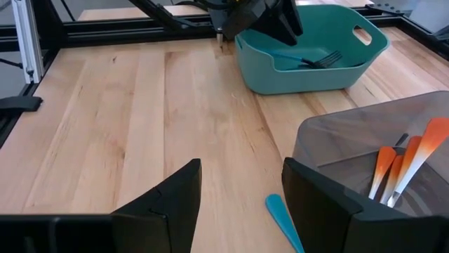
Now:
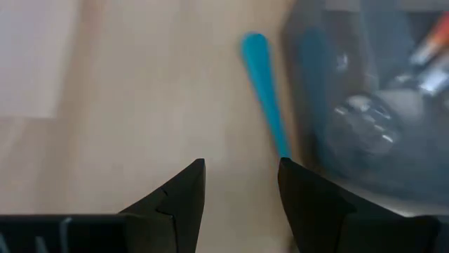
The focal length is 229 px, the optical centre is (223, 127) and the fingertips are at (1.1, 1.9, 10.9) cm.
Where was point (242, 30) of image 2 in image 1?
[264, 190]
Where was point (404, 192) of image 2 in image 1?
out of view
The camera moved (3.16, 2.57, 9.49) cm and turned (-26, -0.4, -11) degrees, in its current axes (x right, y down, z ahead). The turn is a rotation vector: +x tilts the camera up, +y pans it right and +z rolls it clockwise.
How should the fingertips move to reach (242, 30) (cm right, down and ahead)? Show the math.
Match in image 1: (264, 190)
Lens distortion: small
With the camera's turn undone = (264, 190) rotated by (26, 0.4, 11) degrees = (262, 91)
Disparity in y = 91 − 30 = 61 px
Pixels from centre = 91 − 127 = -36 px
Depth = (focal length × move down − pixels from centre × move ahead) / disparity = (229 × 2.57 − (-36) × 9.49) / 61 = (588.53 − (-341.64)) / 61 = 930.17 / 61 = 15.2 cm
Right of the camera = (x − centre x) × depth / focal length = (242 − 223) × 15.2 / 229 = 1.3 cm
Down from the camera = (y − centre y) × depth / focal length = (30 − 127) × 15.2 / 229 = -6.4 cm
From the fingertips = (right, down, depth) − fingertips = (1.3, -6.4, 15.2) − (1.1, 1.9, 10.9) = (0.2, -8.3, 4.3) cm
Between the fingers? no
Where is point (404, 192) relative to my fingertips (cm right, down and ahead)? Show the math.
Match in image 1: out of view, so can't triangulate
Estimated depth ≈ 12.4 cm
Right of the camera ≈ 10.0 cm
Down from the camera ≈ 3.6 cm
From the fingertips = (right, down, depth) − fingertips = (10.0, 3.6, 12.4) − (1.1, 1.9, 10.9) = (8.9, 1.7, 1.5) cm
Between the fingers? no
